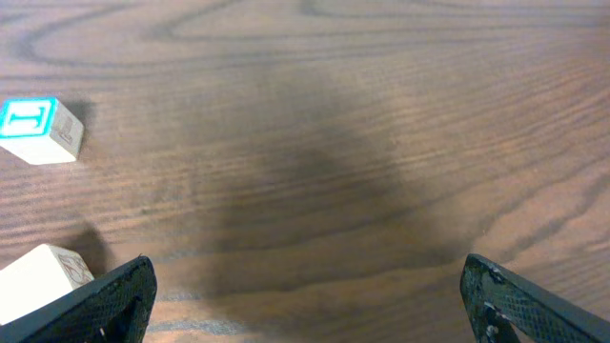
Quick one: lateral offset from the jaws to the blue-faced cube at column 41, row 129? The left/right gap between the gripper fingers and the blue-faced cube at column 41, row 129 measures 6.1 in to the left.
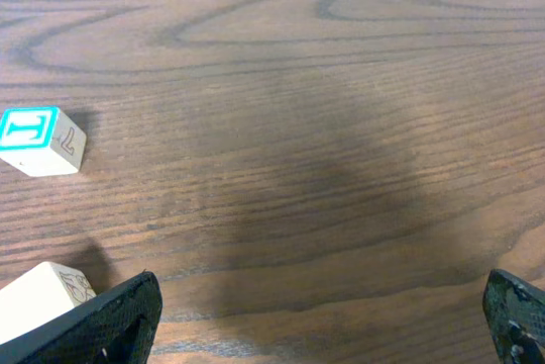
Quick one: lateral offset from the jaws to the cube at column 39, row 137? The left/right gap between the gripper fingers and the cube at column 39, row 137 measures 6.2 in to the left.
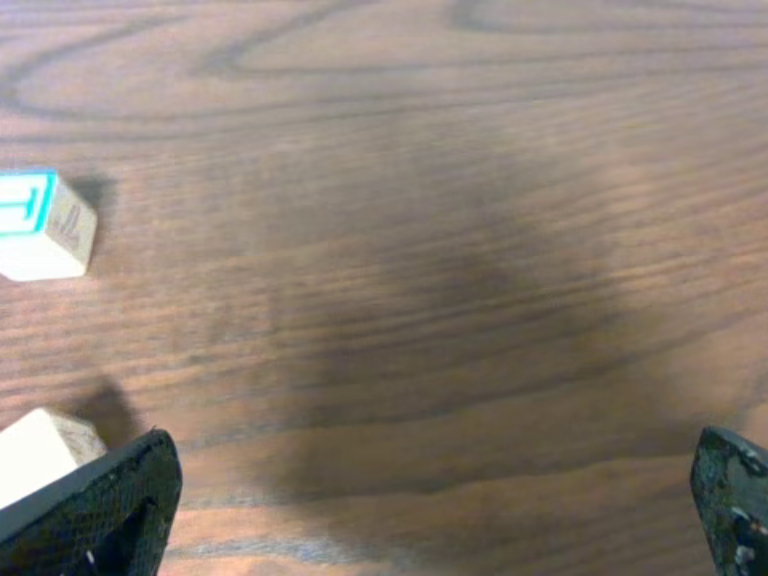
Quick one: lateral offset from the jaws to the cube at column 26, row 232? The left/right gap between the gripper fingers and the cube at column 26, row 232 measures 5.7 in to the left.
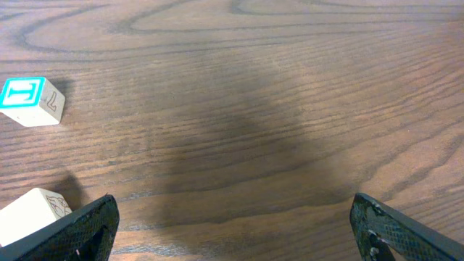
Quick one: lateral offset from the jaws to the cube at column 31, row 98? The left/right gap between the gripper fingers and the cube at column 31, row 98 measures 6.2 in to the left.
